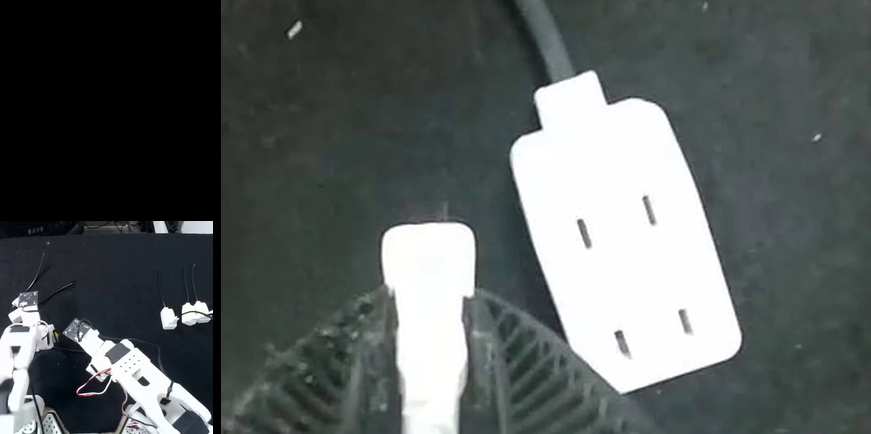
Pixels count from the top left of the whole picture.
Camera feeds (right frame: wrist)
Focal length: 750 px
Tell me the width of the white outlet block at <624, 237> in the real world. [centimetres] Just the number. 3.0
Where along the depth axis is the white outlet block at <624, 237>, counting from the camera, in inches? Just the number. 5.2
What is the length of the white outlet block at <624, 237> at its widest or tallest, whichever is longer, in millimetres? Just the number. 57
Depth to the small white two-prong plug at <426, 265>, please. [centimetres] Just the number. 12.8
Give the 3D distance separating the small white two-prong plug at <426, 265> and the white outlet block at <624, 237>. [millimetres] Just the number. 35
